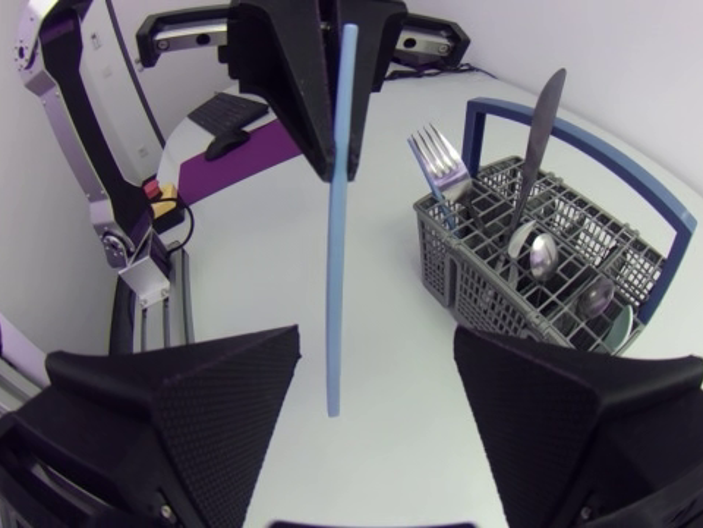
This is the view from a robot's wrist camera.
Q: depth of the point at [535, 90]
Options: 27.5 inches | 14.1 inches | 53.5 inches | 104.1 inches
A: 27.5 inches
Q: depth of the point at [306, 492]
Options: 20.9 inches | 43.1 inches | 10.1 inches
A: 10.1 inches
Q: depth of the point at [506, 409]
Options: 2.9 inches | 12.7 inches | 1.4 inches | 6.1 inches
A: 2.9 inches
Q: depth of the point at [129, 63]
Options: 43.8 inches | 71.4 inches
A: 71.4 inches
